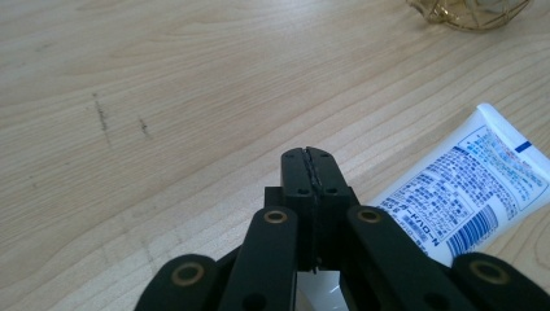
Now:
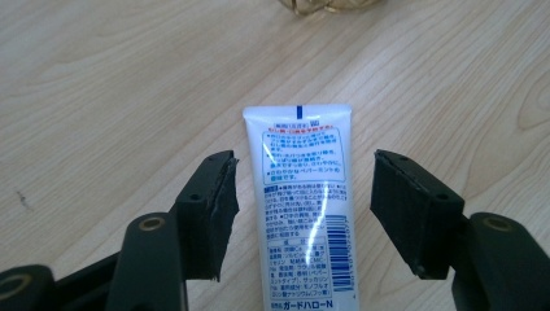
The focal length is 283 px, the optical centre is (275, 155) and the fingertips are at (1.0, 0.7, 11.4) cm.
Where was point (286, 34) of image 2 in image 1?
[408, 38]
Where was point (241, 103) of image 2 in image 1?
[364, 86]
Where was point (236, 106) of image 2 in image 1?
[358, 88]
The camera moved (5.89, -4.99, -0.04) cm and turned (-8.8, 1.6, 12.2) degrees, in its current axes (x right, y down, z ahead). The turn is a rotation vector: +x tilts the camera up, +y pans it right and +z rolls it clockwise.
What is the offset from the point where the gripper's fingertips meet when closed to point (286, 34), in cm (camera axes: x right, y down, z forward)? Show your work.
In image 1: (408, 38)
Lens distortion: small
Corrected for the turn = (408, 38) rotated by (8.8, -1.6, -12.2) degrees = (375, -42)
Shift in x = 375 − 286 = 89 px
Pixels from centre = 375 − 275 = 100 px
Depth = (focal length × move right − pixels from centre × move ahead) ÷ shift = (283 × 5.89 − 100 × (-0.04)) ÷ 89 = (1666.87 − (-4)) ÷ 89 = 1670.87 ÷ 89 = 18.8 cm
Right of the camera = (x − centre x) × depth ÷ focal length = (286 − 275) × 18.8 ÷ 283 = 0.7 cm
Down from the camera = (y − centre y) × depth ÷ focal length = (34 − 155) × 18.8 ÷ 283 = -8.0 cm
Offset = (right, down, depth) − fingertips = (0.7, -8.0, 18.8) − (1.0, 0.7, 11.4) = (-0.3, -8.7, 7.4) cm
Would the fingertips close on that exact spot? no
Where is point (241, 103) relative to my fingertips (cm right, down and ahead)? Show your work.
In image 1: (364, 86)
Lens distortion: small
Corrected for the turn = (364, 86) rotated by (8.8, -1.6, -12.2) degrees = (338, 21)
Shift in x = 338 − 241 = 97 px
Pixels from centre = 338 − 275 = 63 px
Depth = (focal length × move right − pixels from centre × move ahead) ÷ shift = (283 × 5.89 − 63 × (-0.04)) ÷ 97 = (1666.87 − (-2.52)) ÷ 97 = 1669.39 ÷ 97 = 17.2 cm
Right of the camera = (x − centre x) × depth ÷ focal length = (241 − 275) × 17.2 ÷ 283 = -2.1 cm
Down from the camera = (y − centre y) × depth ÷ focal length = (103 − 155) × 17.2 ÷ 283 = -3.2 cm
Offset = (right, down, depth) − fingertips = (-2.1, -3.2, 17.2) − (1.0, 0.7, 11.4) = (-3.1, -3.9, 5.8) cm
Would the fingertips close on that exact spot? no
